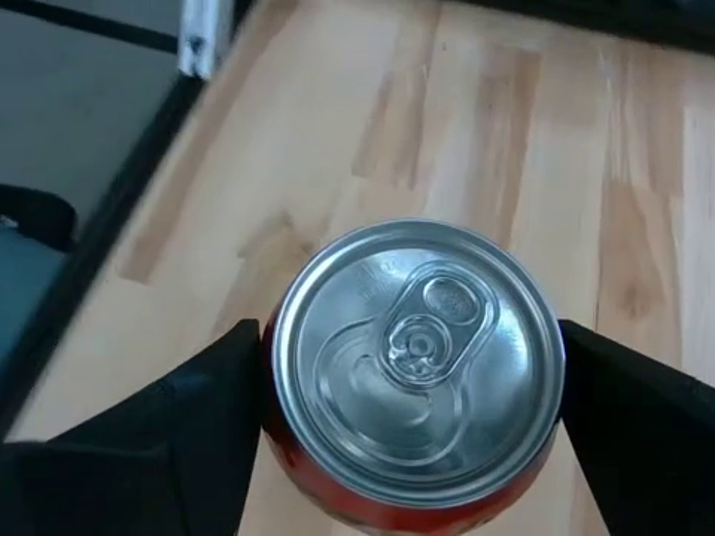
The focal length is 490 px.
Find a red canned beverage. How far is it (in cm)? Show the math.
Pixel: (414, 337)
Endpoints: (268, 377), (563, 377)
Span in pixels = 563 - 268 = 295 px
Actual span ≈ 5.3 cm
Distance = focal length · actual span / span in pixels = 490 · 5.3 / 295 = 8.8 cm
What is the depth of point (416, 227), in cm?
9.9
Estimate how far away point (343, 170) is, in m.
0.26
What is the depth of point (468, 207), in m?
0.25
